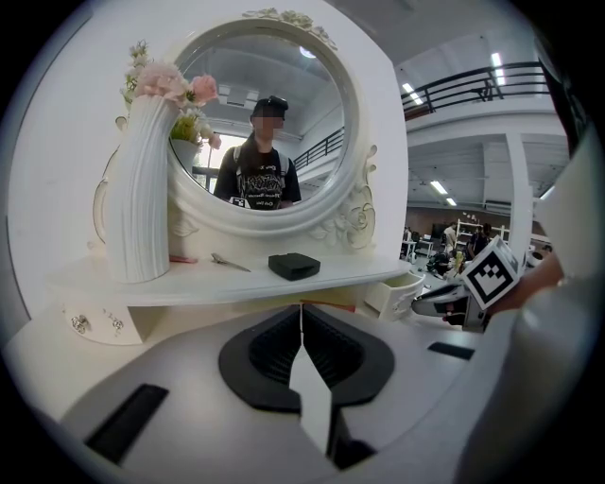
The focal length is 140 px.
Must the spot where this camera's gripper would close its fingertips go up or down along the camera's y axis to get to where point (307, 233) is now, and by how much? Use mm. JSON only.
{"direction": "up", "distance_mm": 65}

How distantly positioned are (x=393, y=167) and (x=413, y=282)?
1.372 feet

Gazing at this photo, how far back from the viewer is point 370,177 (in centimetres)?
37.2

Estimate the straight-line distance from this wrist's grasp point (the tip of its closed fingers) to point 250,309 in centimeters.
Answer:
18.1

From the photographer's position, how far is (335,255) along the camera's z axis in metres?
0.358

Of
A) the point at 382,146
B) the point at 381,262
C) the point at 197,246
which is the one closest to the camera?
the point at 197,246

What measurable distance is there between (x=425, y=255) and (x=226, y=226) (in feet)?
22.343

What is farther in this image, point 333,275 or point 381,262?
point 381,262

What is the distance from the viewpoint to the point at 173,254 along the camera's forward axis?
202 millimetres

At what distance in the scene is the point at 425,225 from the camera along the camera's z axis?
415.1cm

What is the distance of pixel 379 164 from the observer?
0.395m

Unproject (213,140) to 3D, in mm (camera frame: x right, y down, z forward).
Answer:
(-208, -233, 264)

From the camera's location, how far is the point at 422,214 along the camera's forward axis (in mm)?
4204

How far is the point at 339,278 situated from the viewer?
0.217 metres

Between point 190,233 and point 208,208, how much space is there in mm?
57

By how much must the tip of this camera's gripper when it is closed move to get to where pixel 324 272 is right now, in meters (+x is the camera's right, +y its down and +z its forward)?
(0.032, 0.004, 0.128)

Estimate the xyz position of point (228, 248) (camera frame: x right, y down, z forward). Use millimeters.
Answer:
(-134, 16, 244)

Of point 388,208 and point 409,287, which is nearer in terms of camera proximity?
point 409,287

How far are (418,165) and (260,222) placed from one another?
164.16 inches

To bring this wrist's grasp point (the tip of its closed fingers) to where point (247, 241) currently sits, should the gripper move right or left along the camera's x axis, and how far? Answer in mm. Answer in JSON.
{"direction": "left", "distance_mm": 109}

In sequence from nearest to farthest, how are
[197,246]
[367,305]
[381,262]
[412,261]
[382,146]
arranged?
1. [197,246]
2. [367,305]
3. [381,262]
4. [382,146]
5. [412,261]

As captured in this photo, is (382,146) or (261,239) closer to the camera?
(261,239)

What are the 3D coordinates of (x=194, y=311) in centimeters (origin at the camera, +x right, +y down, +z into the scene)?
(-19.2, 13.0, 20.4)

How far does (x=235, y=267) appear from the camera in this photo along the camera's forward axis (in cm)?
21.9

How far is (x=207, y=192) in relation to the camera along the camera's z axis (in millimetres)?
206

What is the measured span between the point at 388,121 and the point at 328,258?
0.587 metres

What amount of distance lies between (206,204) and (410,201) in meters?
6.005
